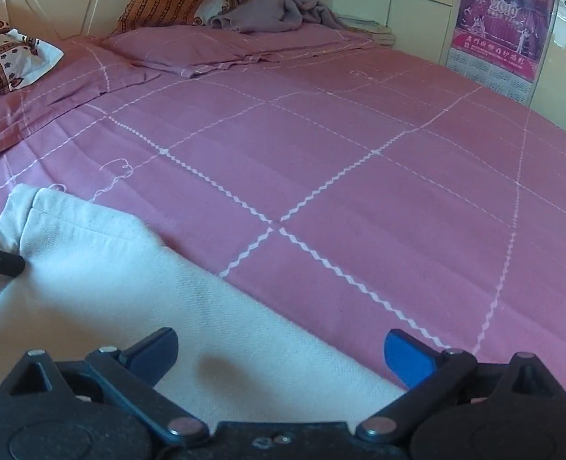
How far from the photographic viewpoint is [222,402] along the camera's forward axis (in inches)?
5.50

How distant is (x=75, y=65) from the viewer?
436mm

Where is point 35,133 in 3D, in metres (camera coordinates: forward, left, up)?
(0.380, 0.372, 0.154)

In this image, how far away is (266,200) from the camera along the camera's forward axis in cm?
25.7

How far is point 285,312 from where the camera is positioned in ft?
0.623

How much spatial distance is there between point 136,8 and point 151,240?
75.9 cm

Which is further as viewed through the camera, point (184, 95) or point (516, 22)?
point (516, 22)

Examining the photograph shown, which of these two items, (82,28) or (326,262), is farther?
(82,28)

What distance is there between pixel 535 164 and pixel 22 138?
792 millimetres

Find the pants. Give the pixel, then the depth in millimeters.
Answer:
(114, 280), 185 millimeters

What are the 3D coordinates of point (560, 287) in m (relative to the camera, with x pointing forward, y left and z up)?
(0.199, -0.231, -0.043)

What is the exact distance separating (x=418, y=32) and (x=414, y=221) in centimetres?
141.5

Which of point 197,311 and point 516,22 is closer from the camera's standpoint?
point 197,311

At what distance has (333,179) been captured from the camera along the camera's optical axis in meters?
0.279

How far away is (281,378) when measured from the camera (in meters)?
0.150

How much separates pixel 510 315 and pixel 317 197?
0.567ft

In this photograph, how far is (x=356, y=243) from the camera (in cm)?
22.8

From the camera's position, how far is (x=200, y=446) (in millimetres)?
49

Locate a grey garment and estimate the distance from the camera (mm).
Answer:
(273, 11), 775 mm
